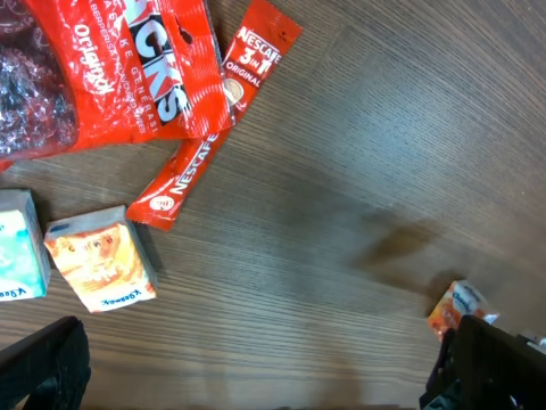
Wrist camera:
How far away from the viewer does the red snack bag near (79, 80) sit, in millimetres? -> Roughly 163 millimetres.
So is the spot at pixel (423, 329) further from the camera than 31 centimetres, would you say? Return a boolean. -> true
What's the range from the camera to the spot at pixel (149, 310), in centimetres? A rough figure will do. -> 32 centimetres from the camera.
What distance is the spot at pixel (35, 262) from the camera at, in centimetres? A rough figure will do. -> Close to 23 centimetres.
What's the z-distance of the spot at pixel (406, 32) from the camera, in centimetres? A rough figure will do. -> 23 centimetres from the camera.
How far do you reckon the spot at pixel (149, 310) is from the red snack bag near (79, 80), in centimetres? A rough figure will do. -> About 22 centimetres, straight-line.
